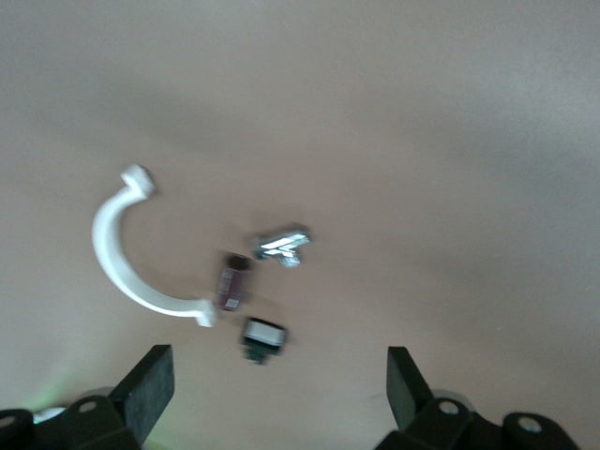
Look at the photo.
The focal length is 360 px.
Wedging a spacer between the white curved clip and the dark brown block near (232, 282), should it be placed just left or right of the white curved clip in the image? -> right
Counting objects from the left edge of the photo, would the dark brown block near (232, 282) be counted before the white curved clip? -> no
